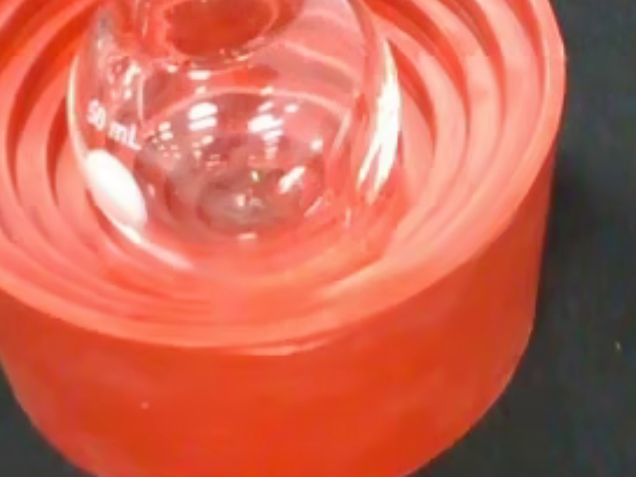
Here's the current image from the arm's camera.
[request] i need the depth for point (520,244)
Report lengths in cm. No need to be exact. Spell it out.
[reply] twenty centimetres
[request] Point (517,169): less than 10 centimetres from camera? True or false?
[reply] false
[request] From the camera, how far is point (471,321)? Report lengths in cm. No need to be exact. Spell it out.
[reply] twenty centimetres
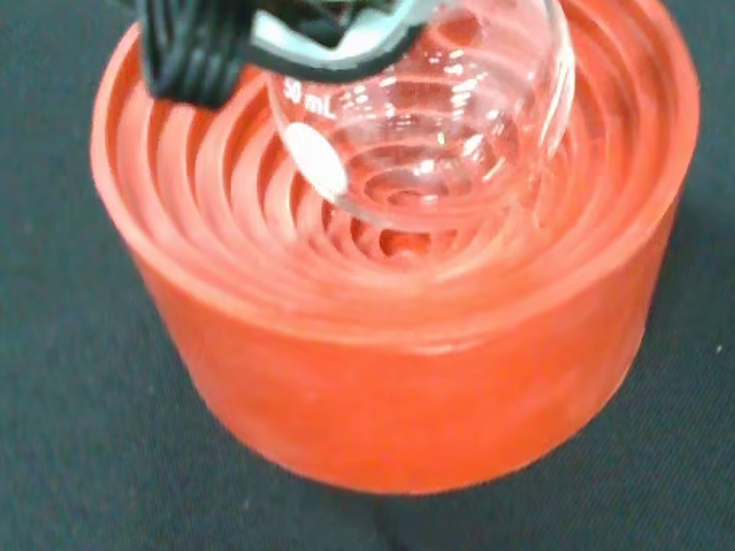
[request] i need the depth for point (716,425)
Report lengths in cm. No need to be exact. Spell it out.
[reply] seventeen centimetres
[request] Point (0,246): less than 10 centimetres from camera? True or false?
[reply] false
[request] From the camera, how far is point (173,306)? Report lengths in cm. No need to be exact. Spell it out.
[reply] fifteen centimetres
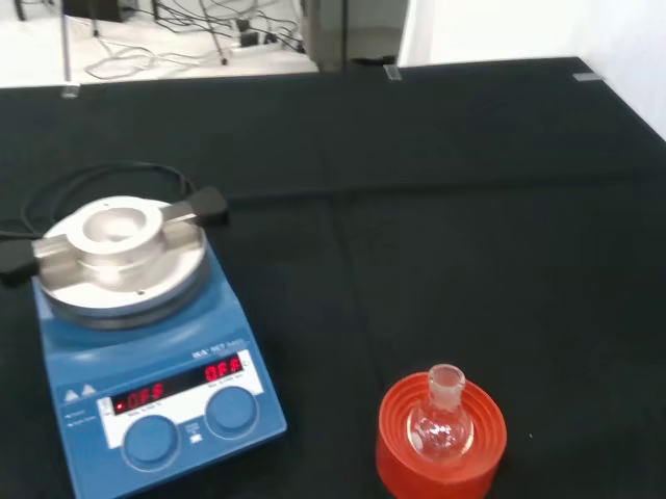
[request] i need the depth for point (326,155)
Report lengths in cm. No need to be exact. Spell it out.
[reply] eighty-four centimetres
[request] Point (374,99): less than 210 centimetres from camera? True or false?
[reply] true
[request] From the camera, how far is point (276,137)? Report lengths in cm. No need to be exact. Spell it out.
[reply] eighty-seven centimetres
